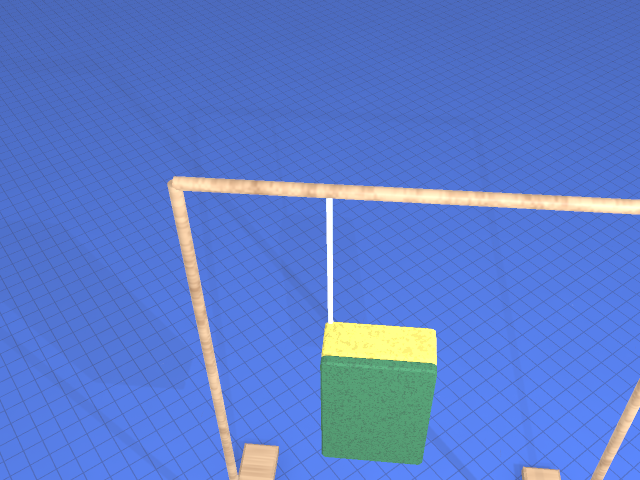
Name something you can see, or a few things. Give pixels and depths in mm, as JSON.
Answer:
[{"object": "sponge", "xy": [376, 391], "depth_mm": 360}]

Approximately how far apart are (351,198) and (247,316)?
1.469ft

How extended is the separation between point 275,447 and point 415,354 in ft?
0.971

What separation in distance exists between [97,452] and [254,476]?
0.146m

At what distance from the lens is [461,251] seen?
2.625ft

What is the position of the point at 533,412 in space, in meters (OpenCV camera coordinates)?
(0.196, 0.158, 0.642)

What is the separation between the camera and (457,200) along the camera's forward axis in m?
0.301

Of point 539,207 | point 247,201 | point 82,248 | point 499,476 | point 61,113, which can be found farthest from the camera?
point 61,113

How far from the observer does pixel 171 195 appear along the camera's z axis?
31.6 cm

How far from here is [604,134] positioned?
3.172ft

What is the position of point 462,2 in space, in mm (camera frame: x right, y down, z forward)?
(262, -437, 1287)

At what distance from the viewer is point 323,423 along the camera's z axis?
0.385 meters

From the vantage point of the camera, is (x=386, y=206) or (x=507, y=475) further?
(x=386, y=206)

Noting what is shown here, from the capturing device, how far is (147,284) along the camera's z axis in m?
0.771

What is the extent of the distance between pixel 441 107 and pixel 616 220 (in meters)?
0.311

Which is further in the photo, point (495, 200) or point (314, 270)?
point (314, 270)

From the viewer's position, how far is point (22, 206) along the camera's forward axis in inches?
34.41

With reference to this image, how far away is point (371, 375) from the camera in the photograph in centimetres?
35.1
